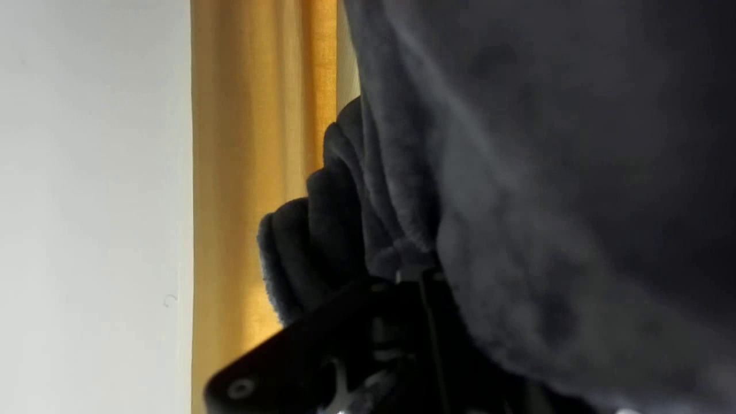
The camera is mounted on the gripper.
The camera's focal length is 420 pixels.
[request] Compute the depth of pixel (x=30, y=26) in camera coordinates.
(a) 95.0 centimeters
(b) 199.6 centimeters
(c) 419.2 centimeters
[reply] a
[request] What distance is there between pixel (x=88, y=248) and pixel (x=85, y=42)?
(a) 22.6 centimeters
(b) 46.7 centimeters
[reply] b
[request] From the camera's point of view, which is nearer: pixel (x=240, y=247) or pixel (x=508, y=363)?
(a) pixel (x=240, y=247)
(b) pixel (x=508, y=363)
[reply] b
